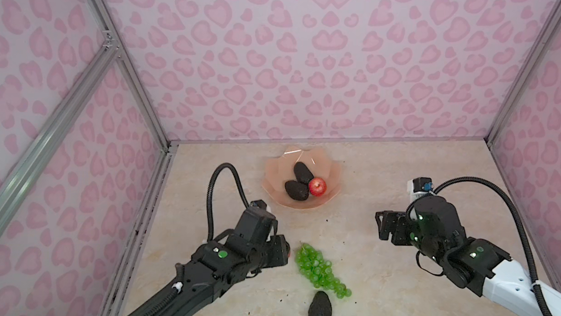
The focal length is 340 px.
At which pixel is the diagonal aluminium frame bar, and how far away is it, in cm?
(107, 51), 90.8 cm
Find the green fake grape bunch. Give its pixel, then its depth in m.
(309, 260), 0.907 m
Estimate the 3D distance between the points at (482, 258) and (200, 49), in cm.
89.6
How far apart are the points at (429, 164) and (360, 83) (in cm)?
36.7
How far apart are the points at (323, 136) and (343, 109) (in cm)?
13.9
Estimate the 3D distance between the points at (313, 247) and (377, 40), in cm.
61.9
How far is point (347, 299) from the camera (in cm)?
87.3
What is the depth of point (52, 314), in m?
0.754
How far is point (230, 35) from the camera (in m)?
0.969
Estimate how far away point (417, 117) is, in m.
1.203
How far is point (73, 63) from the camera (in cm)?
81.6
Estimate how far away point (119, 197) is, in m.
1.004
